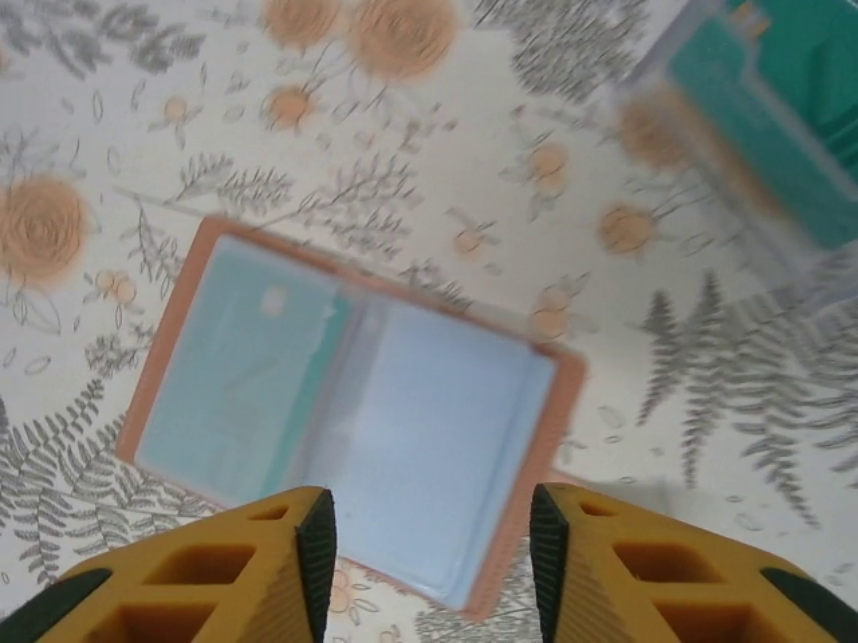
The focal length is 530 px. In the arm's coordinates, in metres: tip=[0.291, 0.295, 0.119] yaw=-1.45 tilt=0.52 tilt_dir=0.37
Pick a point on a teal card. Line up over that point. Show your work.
Teal card: at (229, 363)
Where the gripper would land: (470, 428)
Offset right in the picture: about -0.095 m
Offset up in the picture: about 0.023 m
Picture right, in the arm's axes = (cos(yaw), sin(yaw)) = (cos(-1.45), sin(-1.45)) = (0.121, -0.993)
Picture up, in the arm's axes = (-sin(yaw), cos(yaw)) = (0.993, 0.121)
Move = offset right * picture right + offset up * picture up = -0.095 * (0.121, -0.993) + 0.023 * (0.993, 0.121) = (0.011, 0.097) m
New position = tip + move = (0.291, 0.295) + (0.011, 0.097) = (0.302, 0.392) m
Distance to move = sqrt(0.011^2 + 0.097^2) = 0.098 m
Lined up before moving (within 0.02 m)? 0.098 >= 0.02, so no
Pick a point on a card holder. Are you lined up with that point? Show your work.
Card holder: at (363, 403)
Where the gripper would land: (470, 428)
Offset right in the picture: about -0.039 m
Offset up in the picture: about 0.009 m
Picture right, in the arm's axes = (cos(yaw), sin(yaw)) = (cos(-1.45), sin(-1.45)) = (0.121, -0.993)
Picture up, in the arm's axes = (-sin(yaw), cos(yaw)) = (0.993, 0.121)
Move = offset right * picture right + offset up * picture up = -0.039 * (0.121, -0.993) + 0.009 * (0.993, 0.121) = (0.004, 0.040) m
New position = tip + move = (0.291, 0.295) + (0.004, 0.040) = (0.295, 0.335) m
Distance to move = sqrt(0.004^2 + 0.040^2) = 0.040 m
Lined up (within 0.02 m)? 0.040 >= 0.02, so no
